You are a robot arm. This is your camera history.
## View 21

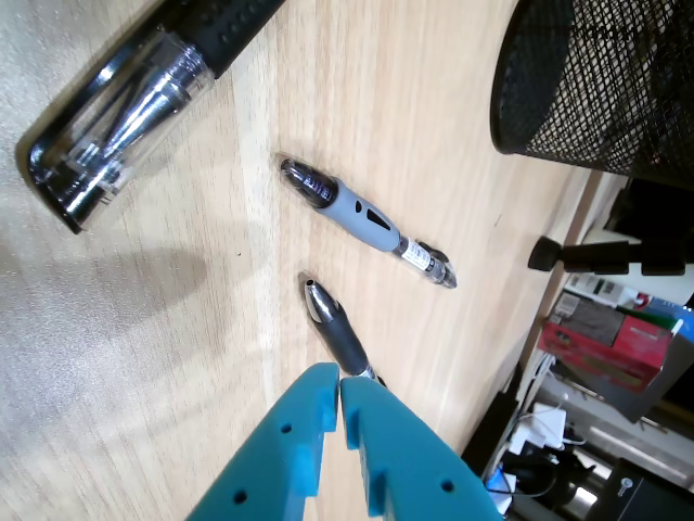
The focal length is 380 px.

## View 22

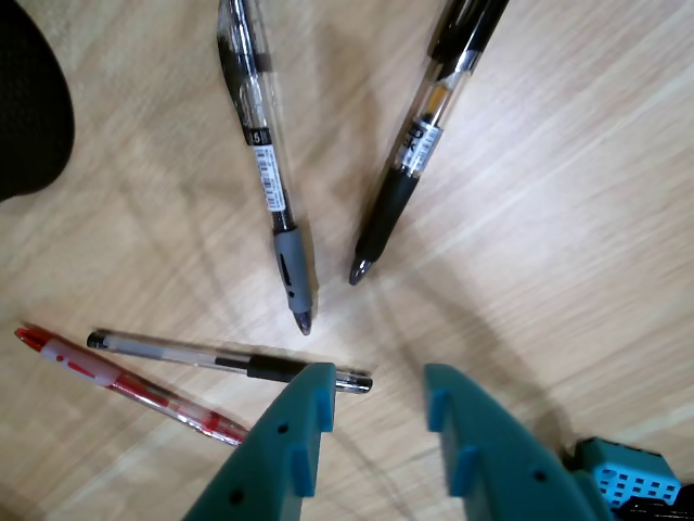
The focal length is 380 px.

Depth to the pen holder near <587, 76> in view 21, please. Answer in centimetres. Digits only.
26.2
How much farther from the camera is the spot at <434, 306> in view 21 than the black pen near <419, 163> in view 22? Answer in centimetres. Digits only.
24.6
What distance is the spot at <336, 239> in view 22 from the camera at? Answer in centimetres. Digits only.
13.1
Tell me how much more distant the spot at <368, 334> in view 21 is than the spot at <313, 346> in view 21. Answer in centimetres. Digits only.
4.5
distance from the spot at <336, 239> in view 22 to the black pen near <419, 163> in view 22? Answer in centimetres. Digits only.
3.7
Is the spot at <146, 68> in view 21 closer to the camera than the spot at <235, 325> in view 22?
yes
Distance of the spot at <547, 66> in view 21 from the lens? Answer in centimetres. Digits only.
26.7
